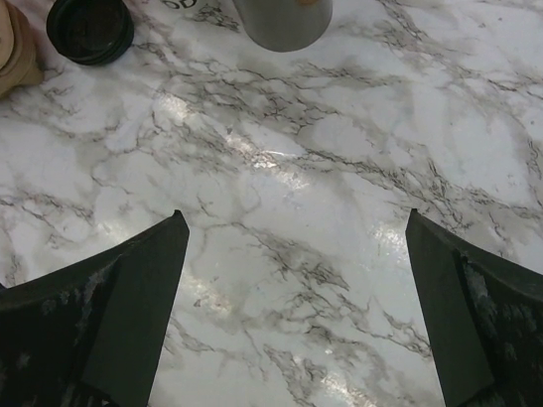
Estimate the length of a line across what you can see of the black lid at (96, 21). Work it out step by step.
True size ≈ 9.0 cm
Endpoints: (59, 51), (121, 1)
Size in the image = √((121 - 59)² + (51 - 1)²) = 80 px
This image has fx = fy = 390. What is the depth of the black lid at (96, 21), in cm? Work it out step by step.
Distance from the camera = focal length · true size / size in the image = 390 · 9.0 / 80 = 43.9 cm
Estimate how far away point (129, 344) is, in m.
0.103
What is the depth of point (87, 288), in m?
0.085
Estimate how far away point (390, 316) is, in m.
0.378
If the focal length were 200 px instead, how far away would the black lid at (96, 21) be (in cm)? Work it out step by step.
Distance from the camera = focal length · true size / size in the image = 200 · 9.0 / 80 = 22.5 cm
